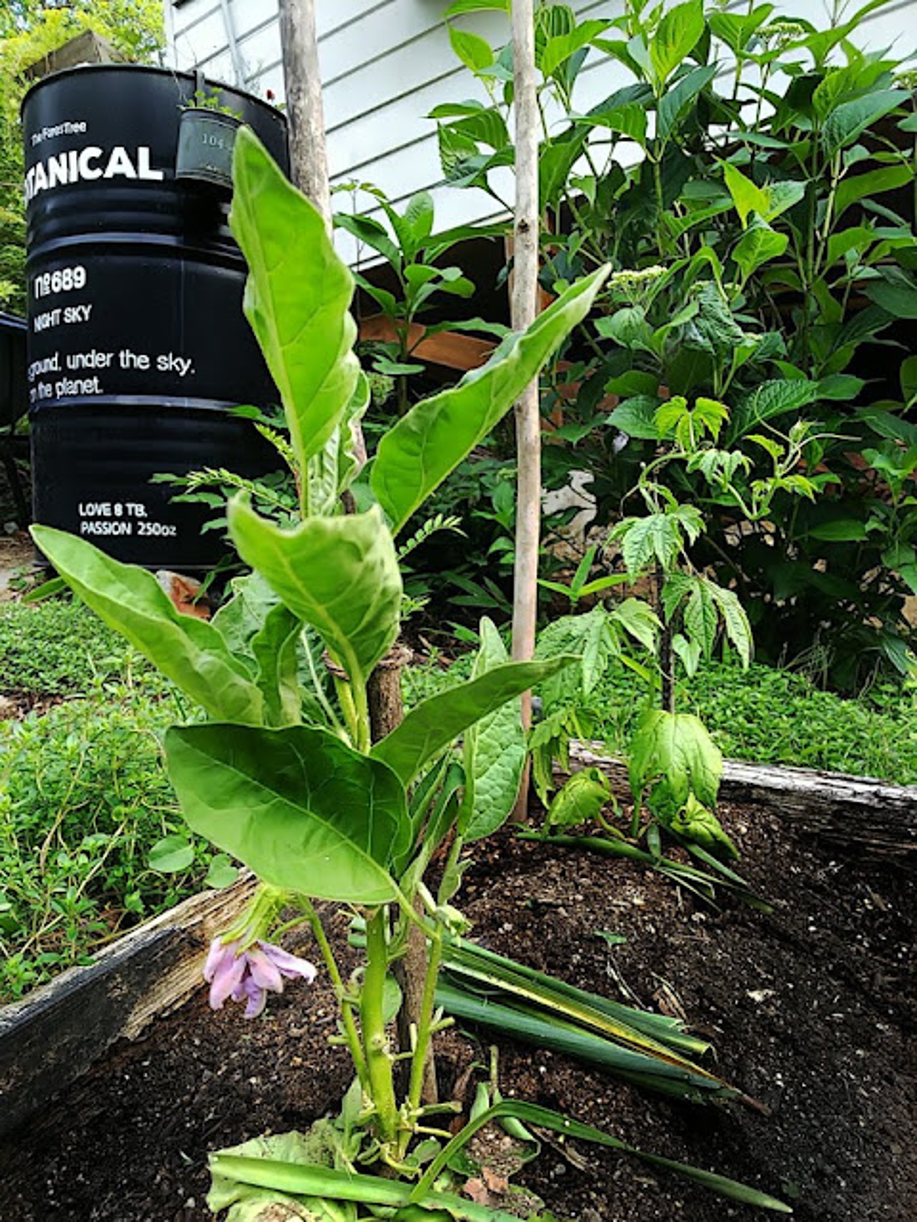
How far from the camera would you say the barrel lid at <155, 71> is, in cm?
About 241.4 cm from the camera.
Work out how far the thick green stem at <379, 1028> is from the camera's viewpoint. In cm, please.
59.6 cm from the camera.
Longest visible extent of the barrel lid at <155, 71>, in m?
Probably 0.572 m.
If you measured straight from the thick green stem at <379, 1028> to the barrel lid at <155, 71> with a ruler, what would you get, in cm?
About 236.4 cm.
